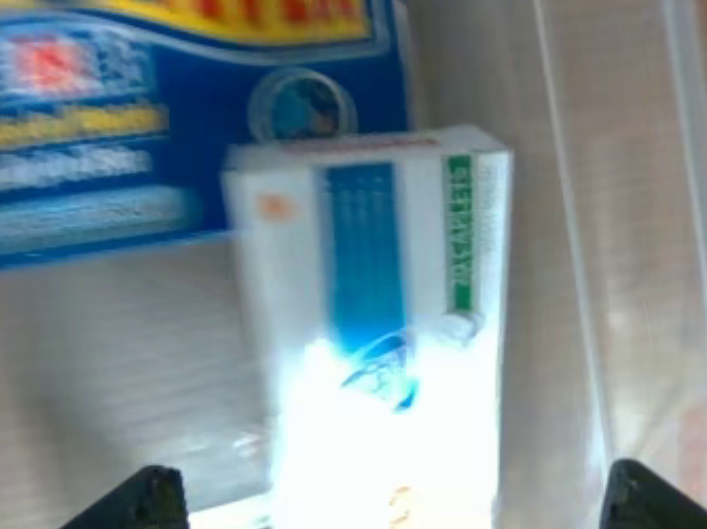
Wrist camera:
State the distance between the gripper fingertips and the toothpaste box located at x=369, y=214.
(a) 24 mm (b) 50 mm (c) 6 mm (d) 12 mm

b

